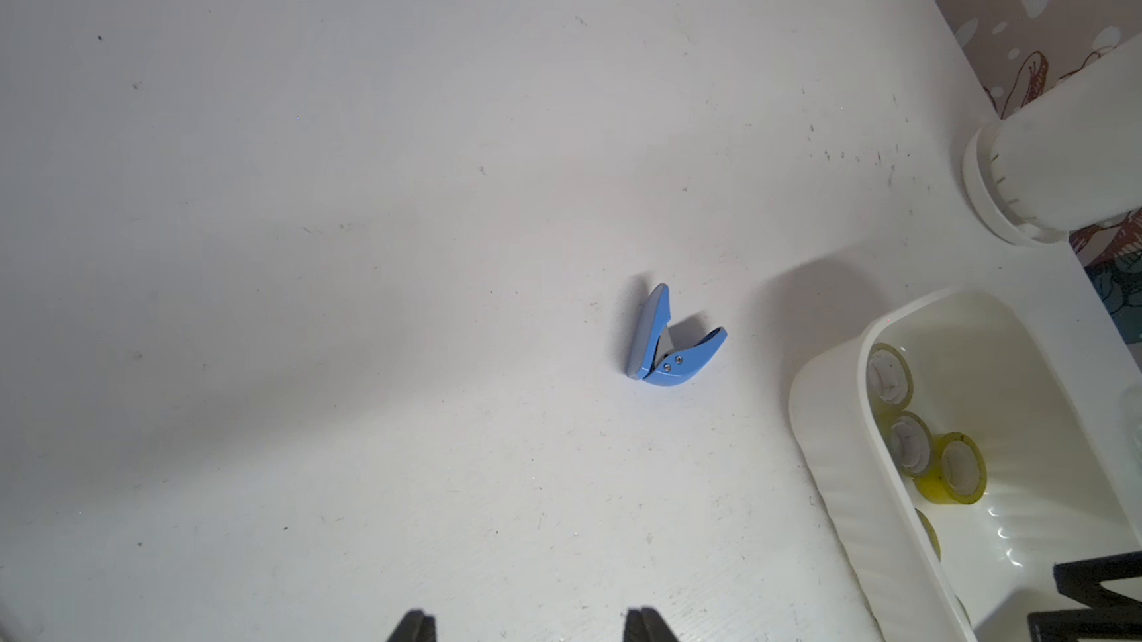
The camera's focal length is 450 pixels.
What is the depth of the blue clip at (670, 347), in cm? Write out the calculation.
Real span ≈ 4.5 cm
Endpoints: (637, 322), (699, 369)
Span in pixels = √((699 − 637)² + (369 − 322)²) = 78 px
Depth = focal length × real span ÷ span in pixels = 450 × 4.5 ÷ 78 = 26.0 cm
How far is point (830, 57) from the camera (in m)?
0.404
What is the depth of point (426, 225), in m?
0.268
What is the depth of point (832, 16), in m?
0.419
